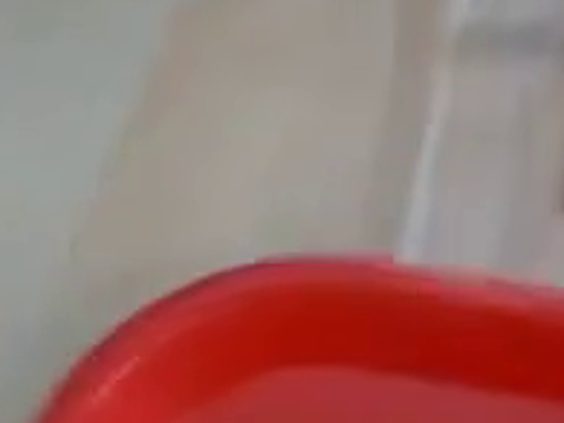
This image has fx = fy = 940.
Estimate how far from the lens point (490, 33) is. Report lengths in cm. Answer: It's about 31.8 centimetres away.
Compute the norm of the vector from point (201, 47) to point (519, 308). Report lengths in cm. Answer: 14.8 centimetres or so.
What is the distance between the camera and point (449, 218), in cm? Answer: Somewhere near 27.3 centimetres.
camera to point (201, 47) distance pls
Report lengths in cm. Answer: Depth: 32.7 centimetres.
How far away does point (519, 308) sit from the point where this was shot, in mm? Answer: That's 233 millimetres.
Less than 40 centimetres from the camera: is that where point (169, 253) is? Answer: Yes
